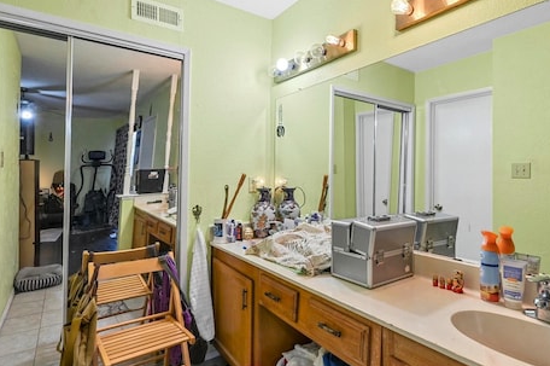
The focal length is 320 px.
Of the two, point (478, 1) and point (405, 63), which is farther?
point (405, 63)

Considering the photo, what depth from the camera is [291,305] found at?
1.49 meters

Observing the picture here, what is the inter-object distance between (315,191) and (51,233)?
181 centimetres

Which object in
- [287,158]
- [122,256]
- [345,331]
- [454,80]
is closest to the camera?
[345,331]

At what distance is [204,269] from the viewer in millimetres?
2170

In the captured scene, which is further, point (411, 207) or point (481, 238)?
point (411, 207)

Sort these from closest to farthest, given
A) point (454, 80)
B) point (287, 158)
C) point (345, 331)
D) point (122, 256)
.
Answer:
1. point (345, 331)
2. point (454, 80)
3. point (122, 256)
4. point (287, 158)

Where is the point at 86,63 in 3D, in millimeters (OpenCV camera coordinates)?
(-1138, -723, 1951)

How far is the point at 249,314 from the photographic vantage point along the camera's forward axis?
181 centimetres

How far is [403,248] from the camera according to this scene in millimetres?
1418

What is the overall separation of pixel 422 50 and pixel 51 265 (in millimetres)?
2653

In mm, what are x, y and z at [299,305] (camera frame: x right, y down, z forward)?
(114, 552, 1450)

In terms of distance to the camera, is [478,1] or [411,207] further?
[411,207]

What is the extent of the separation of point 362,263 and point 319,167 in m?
0.98

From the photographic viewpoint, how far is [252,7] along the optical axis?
2.38 m

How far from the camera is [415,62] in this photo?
155 centimetres

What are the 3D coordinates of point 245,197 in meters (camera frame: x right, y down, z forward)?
(-0.22, 0.11, 2.46)

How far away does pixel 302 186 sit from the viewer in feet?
7.62

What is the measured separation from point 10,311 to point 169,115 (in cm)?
170

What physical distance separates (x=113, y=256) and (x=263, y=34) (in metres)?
1.92

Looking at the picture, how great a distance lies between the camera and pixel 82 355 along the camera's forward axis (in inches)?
59.7

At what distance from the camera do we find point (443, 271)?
4.55ft

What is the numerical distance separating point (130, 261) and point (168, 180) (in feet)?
1.93
